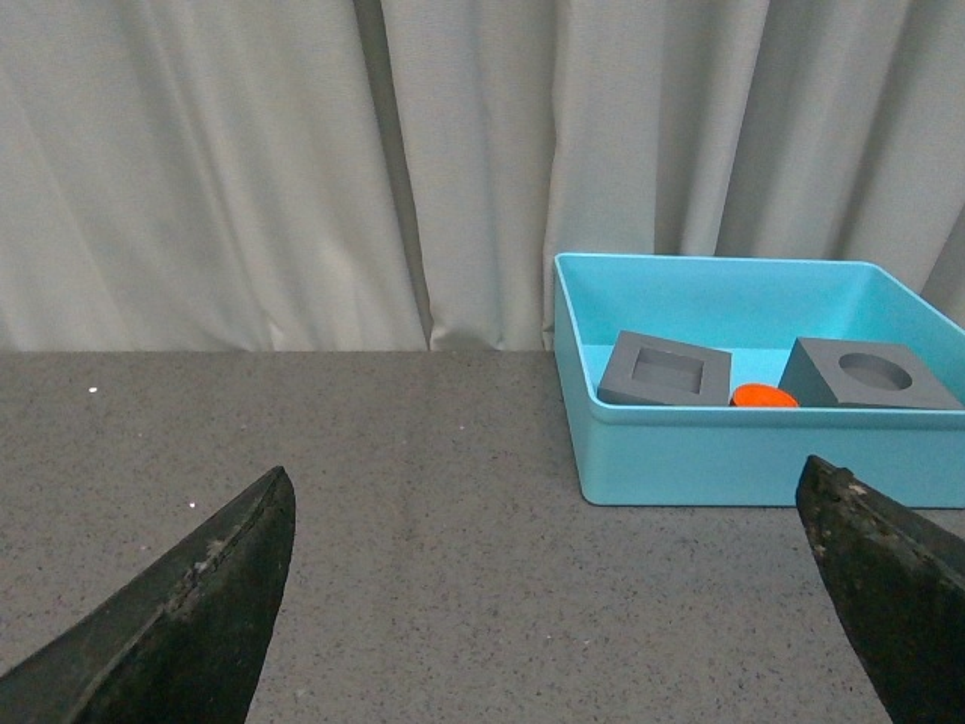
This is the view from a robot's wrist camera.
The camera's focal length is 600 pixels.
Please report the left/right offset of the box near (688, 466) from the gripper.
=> Something like 13.6 cm to the right.
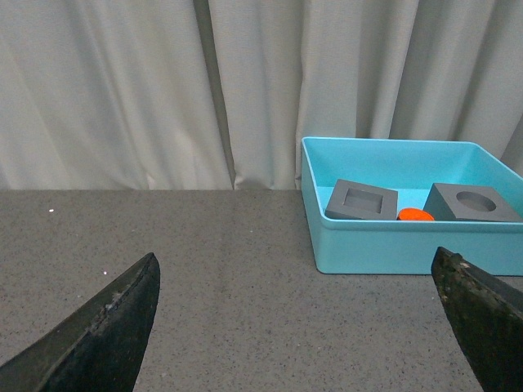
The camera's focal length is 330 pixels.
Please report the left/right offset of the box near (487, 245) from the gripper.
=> Something like 28.1 cm to the right.
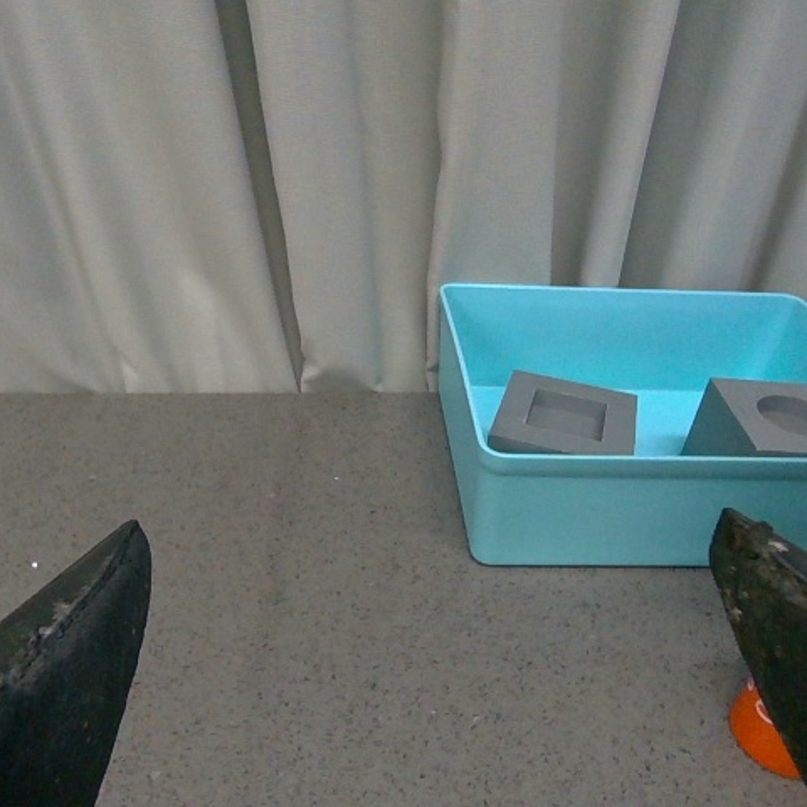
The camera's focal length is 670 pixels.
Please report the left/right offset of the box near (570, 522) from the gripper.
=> Something like 12.3 cm to the right.
